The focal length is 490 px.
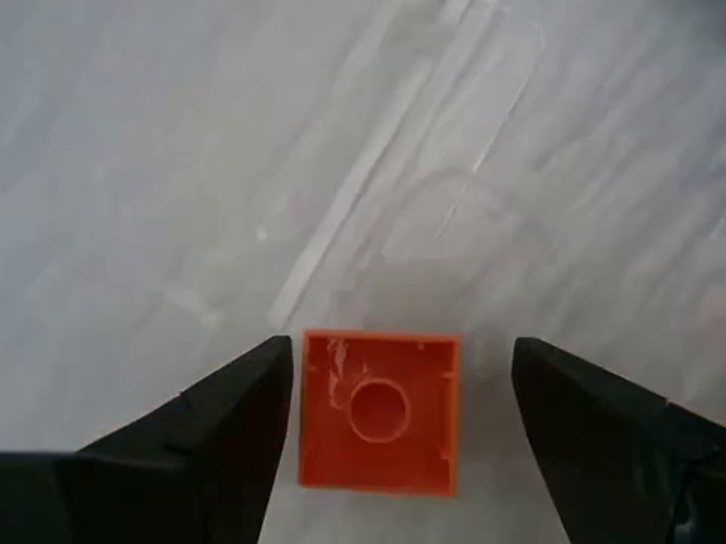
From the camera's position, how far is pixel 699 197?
124 millimetres

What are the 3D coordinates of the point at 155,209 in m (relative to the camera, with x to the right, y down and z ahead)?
(-0.057, -0.017, 0.131)

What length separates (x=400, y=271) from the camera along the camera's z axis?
12.6cm

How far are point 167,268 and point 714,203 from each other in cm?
14.1

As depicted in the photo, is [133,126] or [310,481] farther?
[133,126]

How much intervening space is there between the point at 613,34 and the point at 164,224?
0.128 m

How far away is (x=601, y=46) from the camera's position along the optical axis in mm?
129

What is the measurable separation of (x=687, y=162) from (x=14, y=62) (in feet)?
0.607

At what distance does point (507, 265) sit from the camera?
0.410 ft

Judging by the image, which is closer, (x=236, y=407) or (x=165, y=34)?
(x=236, y=407)

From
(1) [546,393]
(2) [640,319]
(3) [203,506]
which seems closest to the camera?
(3) [203,506]

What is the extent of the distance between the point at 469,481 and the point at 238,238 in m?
0.085

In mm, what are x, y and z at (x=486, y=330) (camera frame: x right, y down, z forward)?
(31, 15, 124)

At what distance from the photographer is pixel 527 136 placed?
12.8cm

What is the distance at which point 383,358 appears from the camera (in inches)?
3.94

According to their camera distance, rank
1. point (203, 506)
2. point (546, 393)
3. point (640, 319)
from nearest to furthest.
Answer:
point (203, 506)
point (546, 393)
point (640, 319)

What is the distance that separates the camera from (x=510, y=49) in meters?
0.130

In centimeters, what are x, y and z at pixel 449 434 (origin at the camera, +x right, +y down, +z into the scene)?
(1.7, 3.2, 9.7)

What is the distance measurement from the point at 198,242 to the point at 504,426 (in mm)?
92

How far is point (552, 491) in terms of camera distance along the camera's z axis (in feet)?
0.294

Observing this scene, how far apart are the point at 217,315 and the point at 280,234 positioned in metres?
0.027

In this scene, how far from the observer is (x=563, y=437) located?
0.279 ft

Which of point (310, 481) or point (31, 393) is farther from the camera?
point (31, 393)
